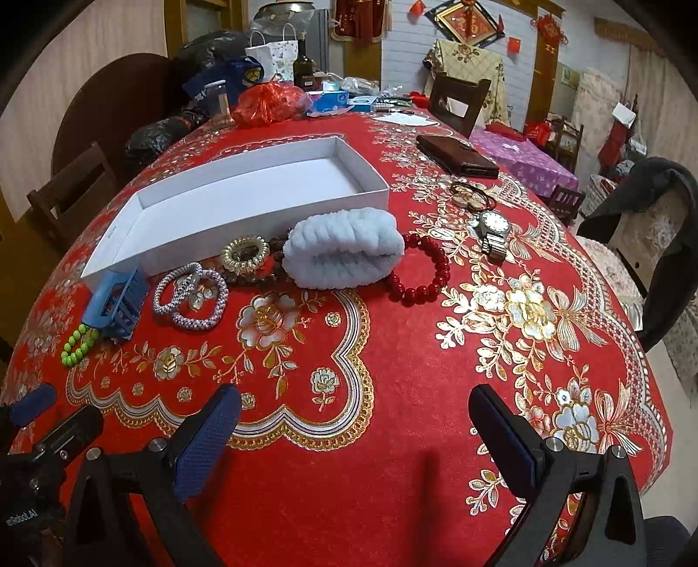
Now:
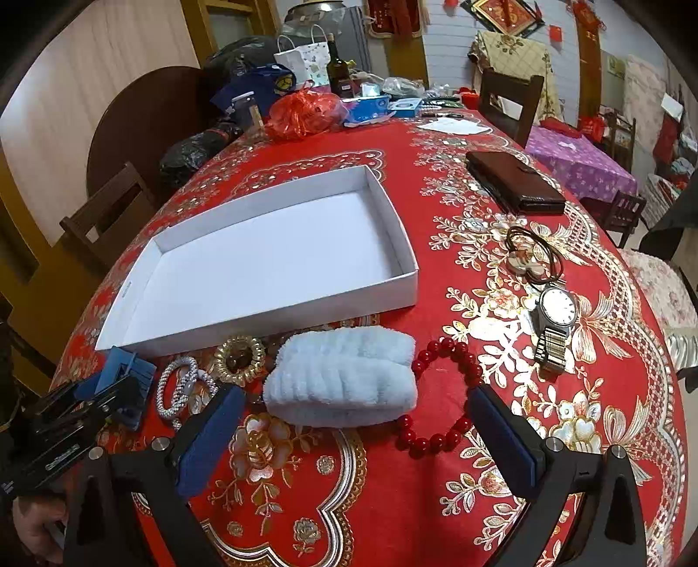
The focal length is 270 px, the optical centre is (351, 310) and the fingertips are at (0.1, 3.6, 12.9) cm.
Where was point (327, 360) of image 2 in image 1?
[338, 220]
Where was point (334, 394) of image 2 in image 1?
[349, 235]
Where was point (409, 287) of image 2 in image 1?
[383, 199]
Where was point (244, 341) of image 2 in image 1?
[249, 241]
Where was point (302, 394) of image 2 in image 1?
[324, 235]
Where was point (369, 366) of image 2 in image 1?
[370, 222]
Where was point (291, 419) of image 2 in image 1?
[302, 280]
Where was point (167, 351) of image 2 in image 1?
[163, 268]
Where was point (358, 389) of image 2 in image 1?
[365, 233]
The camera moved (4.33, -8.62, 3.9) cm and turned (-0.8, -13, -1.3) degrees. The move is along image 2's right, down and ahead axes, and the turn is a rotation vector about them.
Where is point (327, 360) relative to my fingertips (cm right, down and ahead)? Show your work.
In image 1: (338, 220)
Lens distortion: small
Without the rotation = (338, 220) rotated by (0.8, 13, 1.3) degrees = (402, 215)
Shift in y = 215 - 360 = -145 px
Pixels from centre = 215 - 310 = -95 px
Depth = (focal length · move down - pixels from centre · move ahead) / shift = (270 · (-8.62) - (-95) · 3.9) / (-145) = (-2327.4 - (-370.5)) / (-145) = -1956.9 / (-145) = 13.5 cm
Right of the camera = (x - centre x) · depth / focal length = (327 - 351) · 13.5 / 270 = -1.2 cm
Down from the camera = (y - centre y) · depth / focal length = (360 - 310) · 13.5 / 270 = 2.5 cm
From the fingertips = (right, down, depth) - fingertips = (-1.2, 2.5, 13.5) - (0.1, 3.6, 12.9) = (-1.3, -1.1, 0.6) cm
If I closed now, would that point be between the fingertips? maybe
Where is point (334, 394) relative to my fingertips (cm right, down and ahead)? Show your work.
In image 1: (349, 235)
Lens distortion: small
Without the rotation = (349, 235) rotated by (0.8, 13, 1.3) degrees = (413, 230)
Shift in y = 230 - 394 = -164 px
Pixels from centre = 230 - 310 = -80 px
Depth = (focal length · move down - pixels from centre · move ahead) / shift = (270 · (-8.62) - (-80) · 3.9) / (-164) = (-2327.4 - (-312)) / (-164) = -2015.4 / (-164) = 12.3 cm
Right of the camera ≈ -0.8 cm
Down from the camera ≈ 4.0 cm
From the fingertips = (right, down, depth) - fingertips = (-0.8, 4.0, 12.3) - (0.1, 3.6, 12.9) = (-0.9, 0.4, -0.6) cm
If I closed now, would that point be between the fingertips? yes
